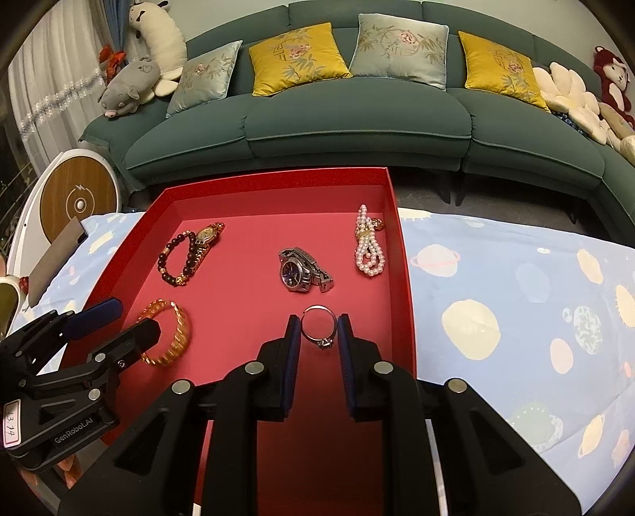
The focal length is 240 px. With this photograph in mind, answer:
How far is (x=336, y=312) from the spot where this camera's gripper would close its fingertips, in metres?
0.037

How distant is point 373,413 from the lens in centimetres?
6.6

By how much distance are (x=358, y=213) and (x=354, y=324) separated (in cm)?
10.2

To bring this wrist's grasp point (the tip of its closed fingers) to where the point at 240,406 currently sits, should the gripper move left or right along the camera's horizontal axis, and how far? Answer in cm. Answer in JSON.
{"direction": "left", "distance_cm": 2.4}

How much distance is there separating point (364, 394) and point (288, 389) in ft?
0.085

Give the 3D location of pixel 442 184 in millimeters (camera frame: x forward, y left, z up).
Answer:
(801, -466, 274)

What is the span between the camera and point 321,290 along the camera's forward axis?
175 millimetres

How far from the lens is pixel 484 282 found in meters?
0.158

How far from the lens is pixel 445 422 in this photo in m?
0.056

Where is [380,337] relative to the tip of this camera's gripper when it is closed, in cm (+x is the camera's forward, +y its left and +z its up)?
(1.7, -3.9, -1.5)

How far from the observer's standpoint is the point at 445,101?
1.849 ft

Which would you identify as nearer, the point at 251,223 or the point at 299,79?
the point at 251,223

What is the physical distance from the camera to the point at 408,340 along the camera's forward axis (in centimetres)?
10.1

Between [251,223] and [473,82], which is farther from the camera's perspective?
[473,82]

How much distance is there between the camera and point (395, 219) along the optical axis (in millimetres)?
153

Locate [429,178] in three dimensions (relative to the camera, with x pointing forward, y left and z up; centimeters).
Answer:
(92.2, -47.5, 33.6)

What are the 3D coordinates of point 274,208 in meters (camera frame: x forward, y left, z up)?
(0.238, 0.043, 0.048)

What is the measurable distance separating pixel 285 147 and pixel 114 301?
668mm

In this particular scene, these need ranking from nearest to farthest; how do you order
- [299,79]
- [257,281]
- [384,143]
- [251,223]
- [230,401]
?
[230,401] < [257,281] < [251,223] < [384,143] < [299,79]

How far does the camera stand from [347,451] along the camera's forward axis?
10.2 cm

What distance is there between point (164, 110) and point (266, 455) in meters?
1.512

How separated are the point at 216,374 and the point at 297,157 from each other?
71.8 centimetres

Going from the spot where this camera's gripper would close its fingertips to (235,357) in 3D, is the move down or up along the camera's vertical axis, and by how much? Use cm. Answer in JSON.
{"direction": "down", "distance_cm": 3.1}

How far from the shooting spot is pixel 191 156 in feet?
2.479

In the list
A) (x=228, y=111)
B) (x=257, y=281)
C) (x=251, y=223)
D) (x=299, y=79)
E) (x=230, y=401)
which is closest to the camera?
(x=230, y=401)

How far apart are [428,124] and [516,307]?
0.606 meters
